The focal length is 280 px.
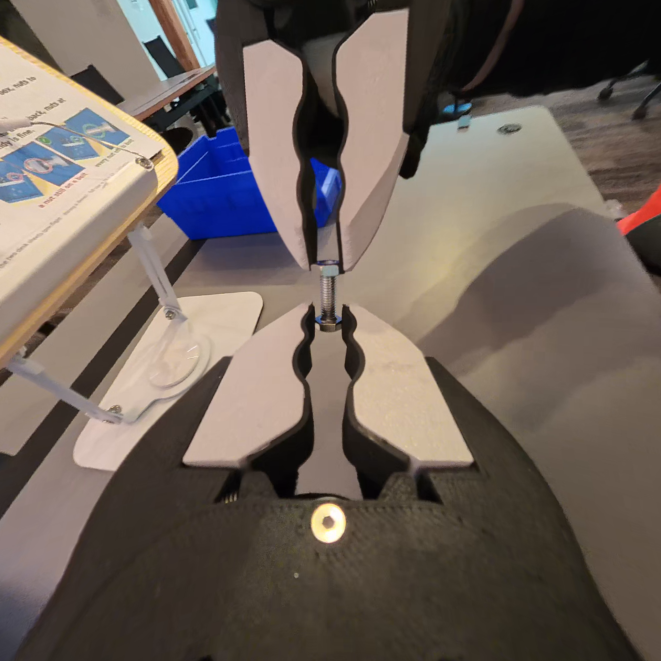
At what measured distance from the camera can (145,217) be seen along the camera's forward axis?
2.639 m

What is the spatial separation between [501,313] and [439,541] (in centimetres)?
26.8

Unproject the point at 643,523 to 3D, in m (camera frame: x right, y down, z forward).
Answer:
(0.182, 0.112, 0.161)

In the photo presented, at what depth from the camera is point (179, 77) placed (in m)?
2.366

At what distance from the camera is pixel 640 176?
140.3 cm

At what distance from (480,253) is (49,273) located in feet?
1.240

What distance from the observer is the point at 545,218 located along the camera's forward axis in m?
0.325

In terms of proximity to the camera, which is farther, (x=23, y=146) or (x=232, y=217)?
(x=232, y=217)

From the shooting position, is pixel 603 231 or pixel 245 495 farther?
pixel 603 231

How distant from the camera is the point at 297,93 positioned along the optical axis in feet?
0.368

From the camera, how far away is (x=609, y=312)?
24.0 centimetres

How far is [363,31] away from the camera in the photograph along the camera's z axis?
103mm

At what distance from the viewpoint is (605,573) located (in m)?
0.154

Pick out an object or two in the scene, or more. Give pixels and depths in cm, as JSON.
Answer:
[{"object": "blue bin", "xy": [221, 193], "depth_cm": 40.9}, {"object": "pale grey table", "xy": [501, 186], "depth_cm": 38.3}]

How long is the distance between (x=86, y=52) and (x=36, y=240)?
7351mm

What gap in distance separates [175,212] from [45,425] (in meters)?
0.344

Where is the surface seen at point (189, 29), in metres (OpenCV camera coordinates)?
(-2.386, -5.083, 4.682)

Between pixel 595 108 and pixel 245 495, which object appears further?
pixel 595 108
